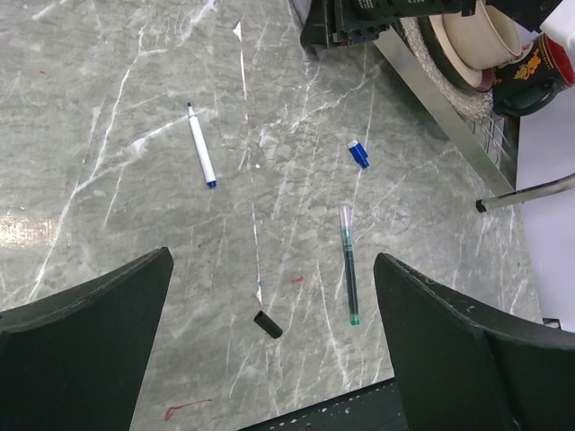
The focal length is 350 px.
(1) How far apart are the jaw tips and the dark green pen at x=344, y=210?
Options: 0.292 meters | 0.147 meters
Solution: 0.292 meters
